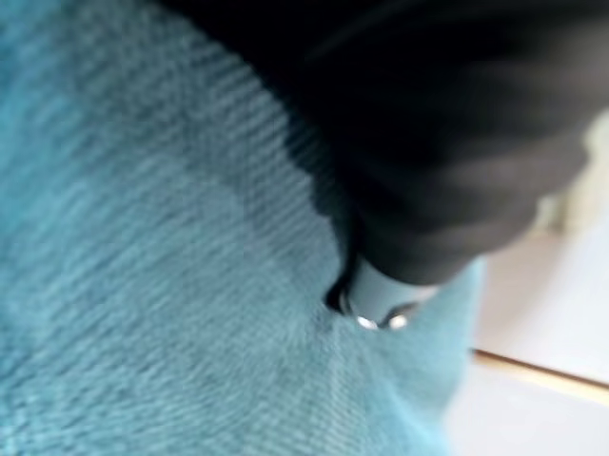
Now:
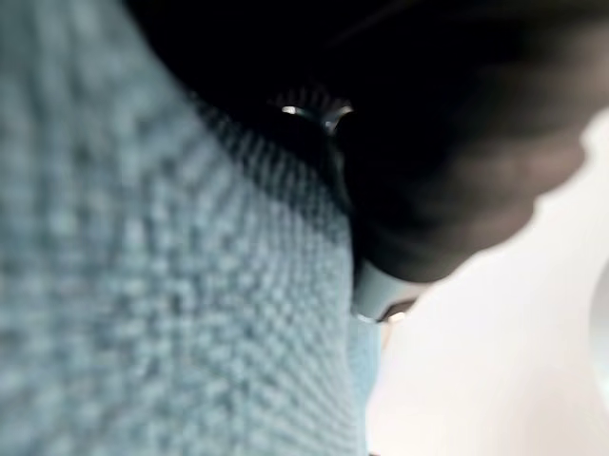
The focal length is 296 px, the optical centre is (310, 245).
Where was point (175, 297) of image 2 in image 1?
moved
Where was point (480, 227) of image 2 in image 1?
on the gripper
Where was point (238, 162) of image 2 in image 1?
moved
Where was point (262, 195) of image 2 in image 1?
moved
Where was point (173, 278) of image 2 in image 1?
moved
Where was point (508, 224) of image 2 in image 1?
on the gripper
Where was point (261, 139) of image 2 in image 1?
moved
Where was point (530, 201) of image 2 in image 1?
on the gripper
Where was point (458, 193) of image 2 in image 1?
on the gripper
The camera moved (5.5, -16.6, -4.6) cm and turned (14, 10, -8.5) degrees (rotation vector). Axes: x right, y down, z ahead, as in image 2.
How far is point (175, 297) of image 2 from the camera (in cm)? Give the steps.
Match in image 1: it moved, so can't triangulate
Estimated depth ≈ 4.4 cm
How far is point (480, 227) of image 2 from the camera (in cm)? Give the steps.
Match in image 1: it moves with the camera, so can't triangulate
Estimated depth ≈ 6.4 cm
